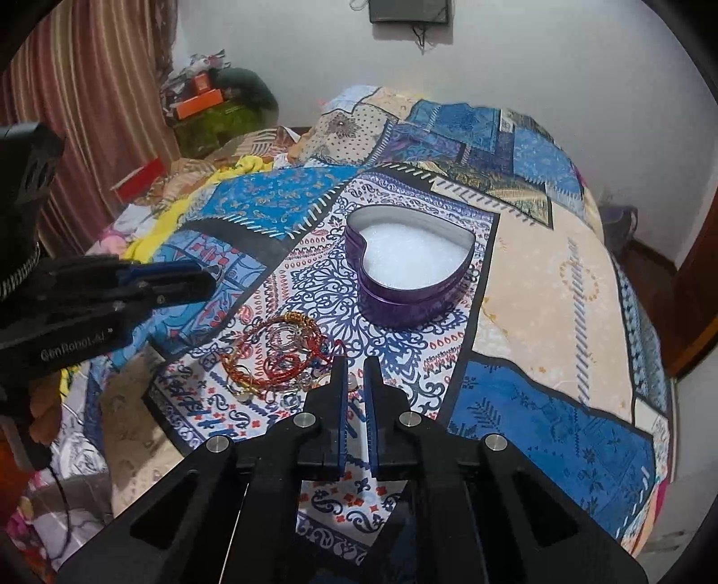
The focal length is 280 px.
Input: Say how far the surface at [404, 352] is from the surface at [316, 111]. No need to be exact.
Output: About 176 cm apart.
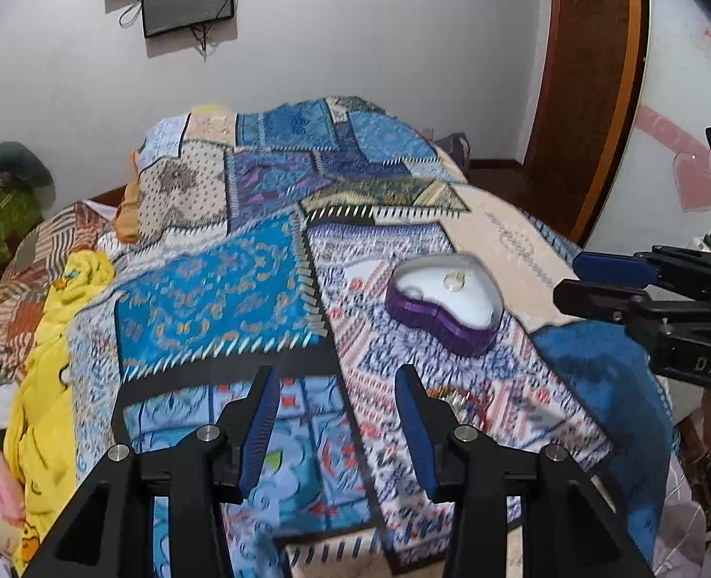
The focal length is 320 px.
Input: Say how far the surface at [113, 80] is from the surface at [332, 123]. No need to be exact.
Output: About 113 cm apart.
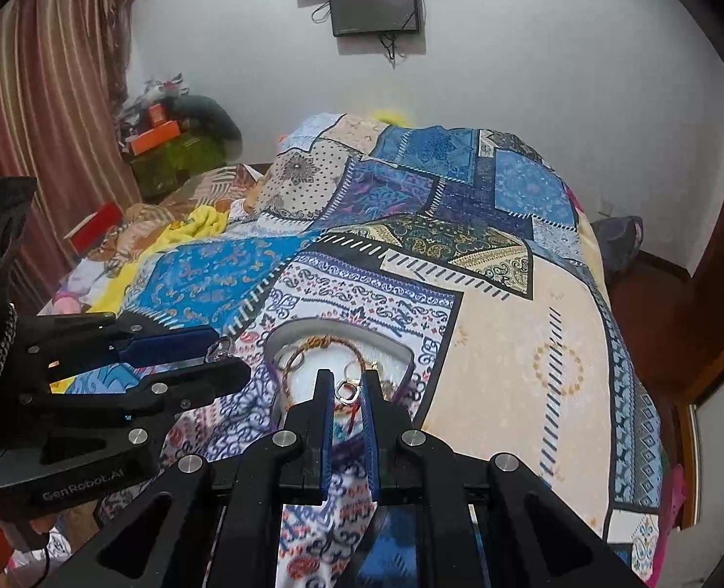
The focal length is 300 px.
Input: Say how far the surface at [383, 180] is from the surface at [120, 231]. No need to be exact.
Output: About 90 cm apart.
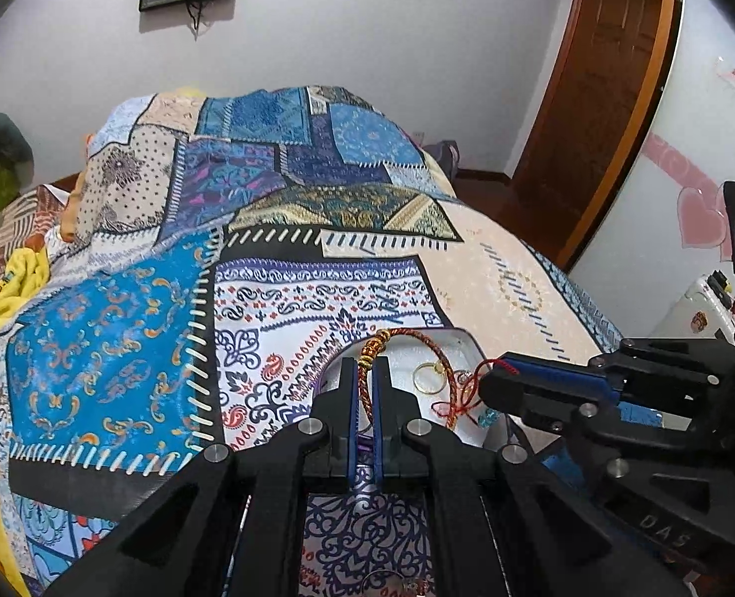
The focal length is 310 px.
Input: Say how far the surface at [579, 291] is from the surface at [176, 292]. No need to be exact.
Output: About 42 cm apart.
